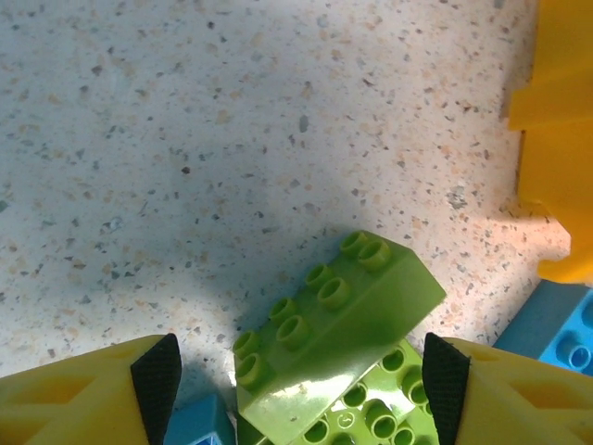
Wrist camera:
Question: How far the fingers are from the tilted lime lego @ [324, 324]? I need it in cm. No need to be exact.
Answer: 1 centimeter.

